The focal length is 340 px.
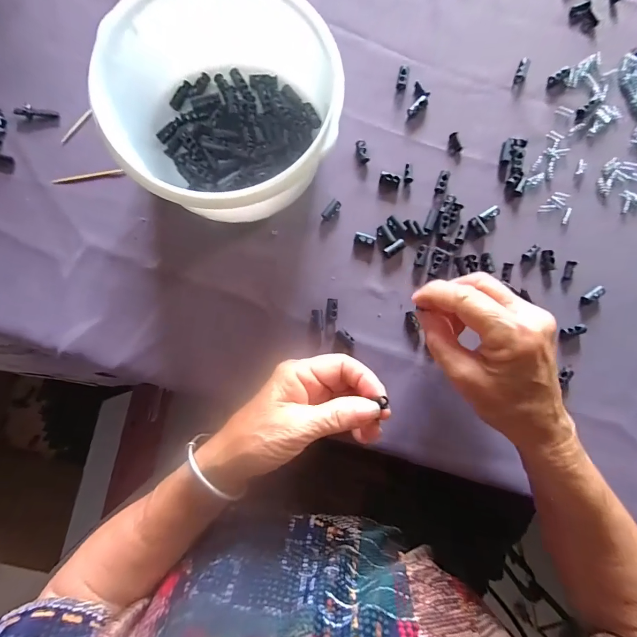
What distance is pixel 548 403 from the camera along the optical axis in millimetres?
204

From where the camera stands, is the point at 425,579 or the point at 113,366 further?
the point at 113,366

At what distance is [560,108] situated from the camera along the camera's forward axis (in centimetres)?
30.7

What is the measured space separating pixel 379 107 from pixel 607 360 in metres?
0.295

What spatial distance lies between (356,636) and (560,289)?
29.7cm

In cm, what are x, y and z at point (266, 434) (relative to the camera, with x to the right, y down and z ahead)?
(-3.4, 7.7, 22.7)

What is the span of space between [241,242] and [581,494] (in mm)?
297

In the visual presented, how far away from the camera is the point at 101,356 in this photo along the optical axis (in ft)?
0.918

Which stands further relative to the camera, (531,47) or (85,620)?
(531,47)

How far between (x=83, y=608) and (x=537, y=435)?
1.074 feet

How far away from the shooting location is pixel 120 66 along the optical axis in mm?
242

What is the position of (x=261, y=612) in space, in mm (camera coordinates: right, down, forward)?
(-36, 185, 217)

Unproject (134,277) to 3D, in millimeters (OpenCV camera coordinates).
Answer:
(-154, -34, 288)

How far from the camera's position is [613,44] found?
12.24 inches

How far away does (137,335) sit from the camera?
0.285 m

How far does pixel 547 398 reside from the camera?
0.205 metres

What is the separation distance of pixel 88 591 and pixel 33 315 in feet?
0.700

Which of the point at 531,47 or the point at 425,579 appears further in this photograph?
the point at 531,47

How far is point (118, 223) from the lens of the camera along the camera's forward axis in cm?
29.1

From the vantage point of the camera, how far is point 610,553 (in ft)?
0.723

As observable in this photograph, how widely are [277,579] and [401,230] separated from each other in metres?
0.280
